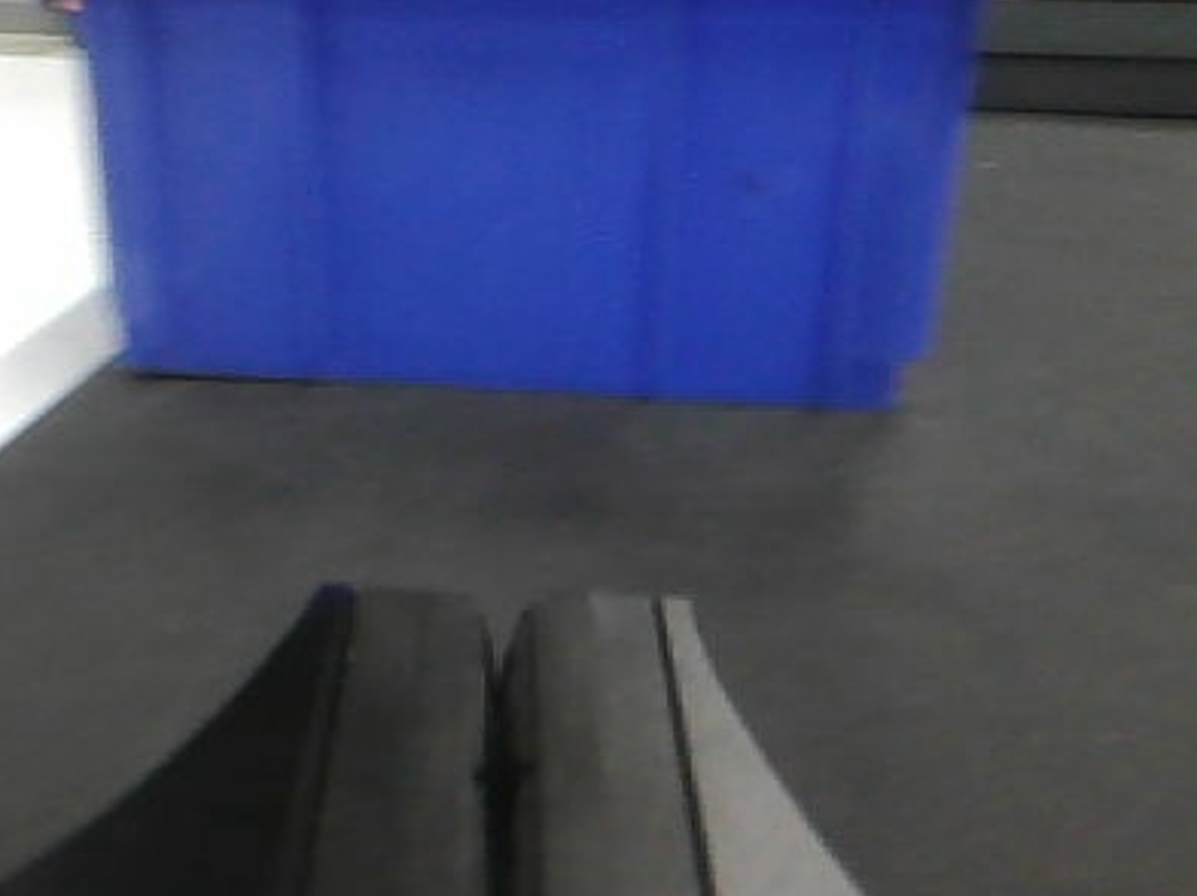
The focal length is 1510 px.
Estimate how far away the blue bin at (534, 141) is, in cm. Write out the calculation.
Real span ≈ 32.3 cm
Edges: (102, 141), (960, 141)
Apparent span = 960 − 102 = 858 px
Depth = focal length × real span ÷ apparent span = 1510 × 32.3 ÷ 858 = 56.8 cm
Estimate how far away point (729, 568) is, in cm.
46.3
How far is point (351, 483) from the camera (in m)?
0.523
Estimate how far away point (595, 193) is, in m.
0.578
